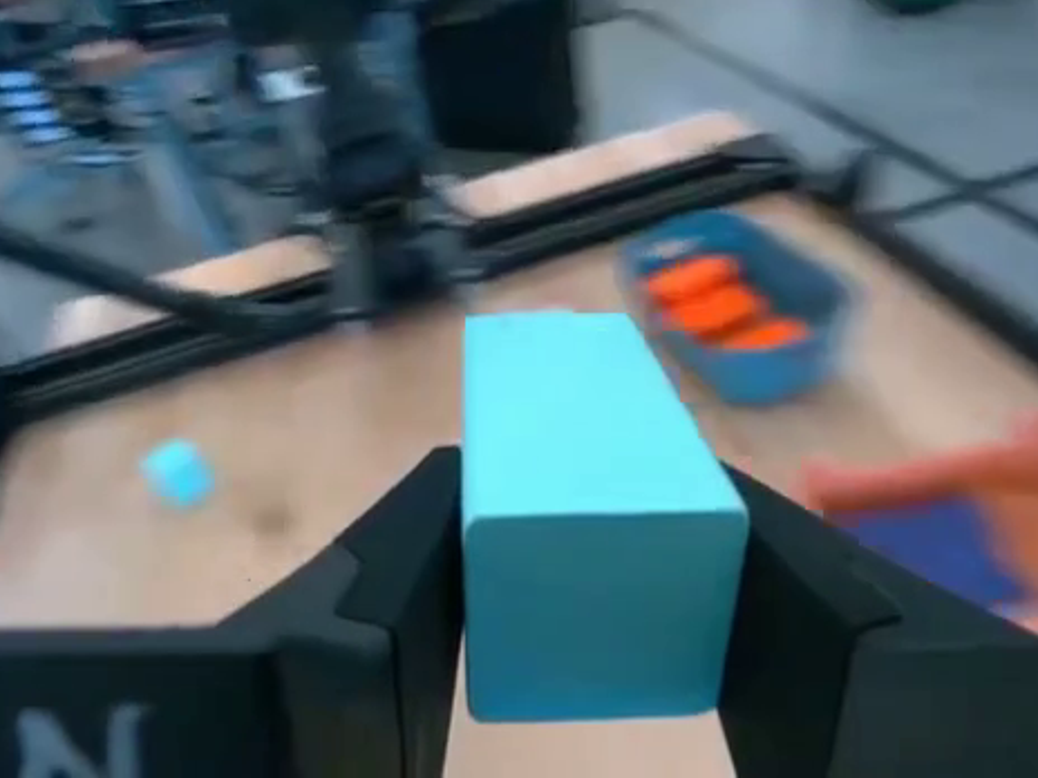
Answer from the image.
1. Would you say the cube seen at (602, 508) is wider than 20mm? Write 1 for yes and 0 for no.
1
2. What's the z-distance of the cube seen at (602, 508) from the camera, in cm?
7.8cm
